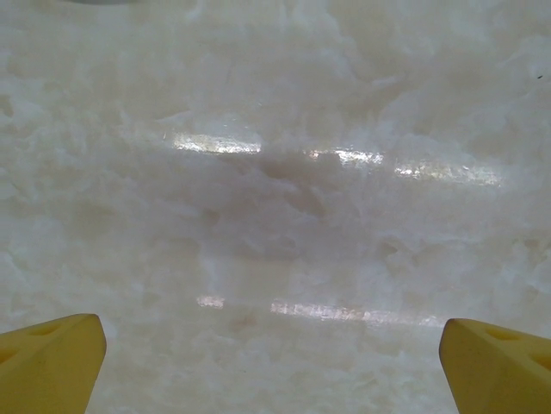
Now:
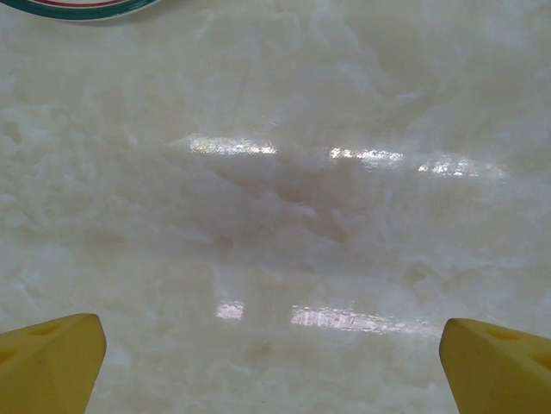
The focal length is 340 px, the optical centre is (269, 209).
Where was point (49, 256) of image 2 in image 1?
[38, 229]
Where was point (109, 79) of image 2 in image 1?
[103, 56]
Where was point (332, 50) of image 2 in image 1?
[315, 36]
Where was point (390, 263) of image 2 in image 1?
[365, 237]
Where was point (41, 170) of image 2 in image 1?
[32, 143]
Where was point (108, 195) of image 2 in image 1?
[99, 169]
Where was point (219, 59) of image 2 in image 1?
[209, 41]
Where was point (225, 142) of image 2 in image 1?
[213, 121]
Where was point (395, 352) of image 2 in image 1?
[369, 322]
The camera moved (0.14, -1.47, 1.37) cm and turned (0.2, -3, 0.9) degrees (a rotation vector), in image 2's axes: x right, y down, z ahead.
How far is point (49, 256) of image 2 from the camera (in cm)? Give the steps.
In image 1: (38, 229)
Lens distortion: small
Corrected for the turn = (38, 229) rotated by (-0.2, 3, -0.9) degrees = (63, 233)
Disparity in y = 233 - 256 = -23 px
Pixels from centre = 233 - 209 = 24 px
Depth = (focal length · move down - pixels from centre · move ahead) / disparity = (340 · (-1.47) - 24 · 1.37) / (-23) = (-499.8 - 32.88) / (-23) = -532.68 / (-23) = 23.2 cm
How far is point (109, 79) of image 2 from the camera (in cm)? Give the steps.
In image 1: (103, 56)
Lens distortion: small
Corrected for the turn = (103, 56) rotated by (-0.2, 3, -0.9) degrees = (122, 63)
Disparity in y = 63 - 79 = -16 px
Pixels from centre = 63 - 209 = -146 px
Depth = (focal length · move down - pixels from centre · move ahead) / disparity = (340 · (-1.47) - (-146) · 1.37) / (-16) = (-499.8 - (-200.02)) / (-16) = -299.78 / (-16) = 18.7 cm
